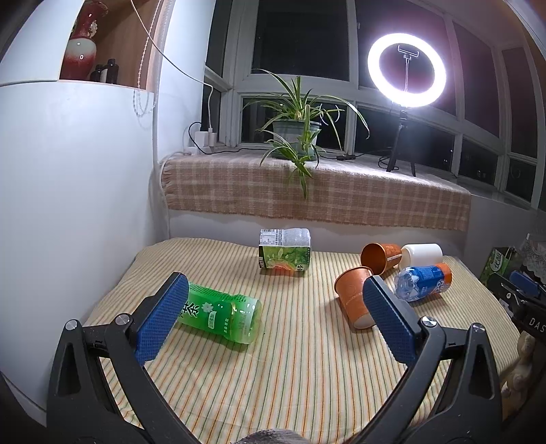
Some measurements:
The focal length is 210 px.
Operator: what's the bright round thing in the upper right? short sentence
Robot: It's a lit ring light on a black stand.
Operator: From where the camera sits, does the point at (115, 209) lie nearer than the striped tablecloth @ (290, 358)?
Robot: no
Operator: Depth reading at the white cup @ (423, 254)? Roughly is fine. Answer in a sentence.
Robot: It's about 0.37 meters away.
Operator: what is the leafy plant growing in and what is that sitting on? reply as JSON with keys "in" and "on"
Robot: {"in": "clear glass container", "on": "cloth-covered windowsill"}
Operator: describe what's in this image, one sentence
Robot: A gripper with blue pads reaches over a striped cloth surface with several colored cups on it, in front of a windowsill and dark windows.
